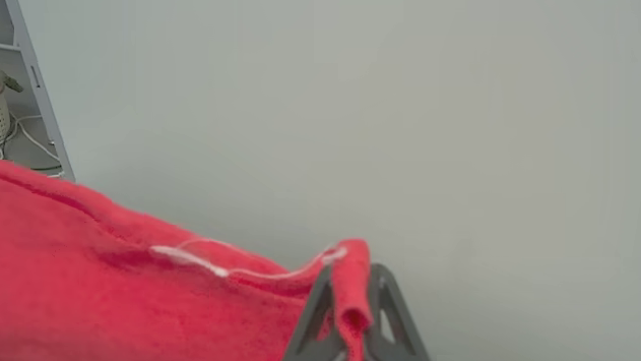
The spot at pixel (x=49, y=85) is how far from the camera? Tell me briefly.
About 80.2 cm from the camera.
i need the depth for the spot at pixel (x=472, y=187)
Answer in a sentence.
The depth is 50.7 cm.
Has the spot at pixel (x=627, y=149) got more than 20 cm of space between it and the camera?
Yep
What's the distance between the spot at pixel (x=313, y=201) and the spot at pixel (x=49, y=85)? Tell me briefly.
Best guess: 48.0 cm.
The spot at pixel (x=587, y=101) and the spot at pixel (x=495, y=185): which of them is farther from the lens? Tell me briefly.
Farther: the spot at pixel (x=495, y=185)
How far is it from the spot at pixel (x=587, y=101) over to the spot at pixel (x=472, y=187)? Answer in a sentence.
My estimate is 13.4 cm.
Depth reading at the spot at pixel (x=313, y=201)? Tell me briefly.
63.0 cm, roughly.
